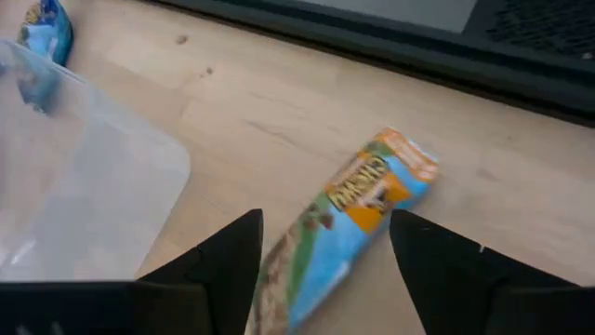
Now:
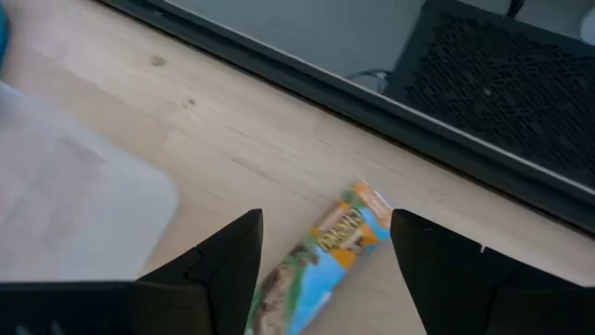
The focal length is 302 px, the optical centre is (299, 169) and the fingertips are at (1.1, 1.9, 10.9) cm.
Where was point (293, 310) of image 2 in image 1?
[299, 282]
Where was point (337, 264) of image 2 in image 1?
[355, 226]
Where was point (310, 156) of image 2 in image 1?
[331, 109]
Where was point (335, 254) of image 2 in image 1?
[351, 213]
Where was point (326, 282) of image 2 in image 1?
[341, 249]
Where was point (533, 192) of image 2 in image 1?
out of view
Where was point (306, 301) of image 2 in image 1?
[315, 273]
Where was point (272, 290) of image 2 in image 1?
[276, 260]
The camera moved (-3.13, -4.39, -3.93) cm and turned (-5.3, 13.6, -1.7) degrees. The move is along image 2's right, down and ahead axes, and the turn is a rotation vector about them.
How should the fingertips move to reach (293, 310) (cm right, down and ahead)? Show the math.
Same point in image 1: (299, 282)
Lens distortion: small
Without the rotation = (299, 282) rotated by (5.3, -13.6, 1.7) degrees = (224, 253)
Shift in x = 224 - 293 = -69 px
Pixels from centre = 224 - 299 = -75 px
Depth = (focal length · move right - pixels from centre · move ahead) / shift = (302 · (-3.13) - (-75) · (-3.93)) / (-69) = (-945.26 - 294.75) / (-69) = -1240.01 / (-69) = 18.0 cm
Right of the camera = (x - centre x) · depth / focal length = (293 - 299) · 18.0 / 302 = -0.4 cm
Down from the camera = (y - centre y) · depth / focal length = (310 - 169) · 18.0 / 302 = 8.4 cm
Offset = (right, down, depth) - fingertips = (-0.4, 8.4, 18.0) - (1.1, 1.9, 10.9) = (-1.5, 6.5, 7.1) cm
Between the fingers? no
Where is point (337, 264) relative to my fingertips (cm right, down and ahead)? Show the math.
Same point in image 1: (355, 226)
Lens distortion: small
Without the rotation = (355, 226) rotated by (5.3, -13.6, 1.7) degrees = (281, 197)
Shift in y = 197 - 264 = -67 px
Pixels from centre = 197 - 169 = 28 px
Depth = (focal length · move down - pixels from centre · move ahead) / shift = (302 · (-4.39) - 28 · (-3.93)) / (-67) = (-1325.78 - (-110.04)) / (-67) = -1215.74 / (-67) = 18.1 cm
Right of the camera = (x - centre x) · depth / focal length = (337 - 299) · 18.1 / 302 = 2.3 cm
Down from the camera = (y - centre y) · depth / focal length = (264 - 169) · 18.1 / 302 = 5.7 cm
Offset = (right, down, depth) - fingertips = (2.3, 5.7, 18.1) - (1.1, 1.9, 10.9) = (1.2, 3.8, 7.2) cm
Between the fingers? no
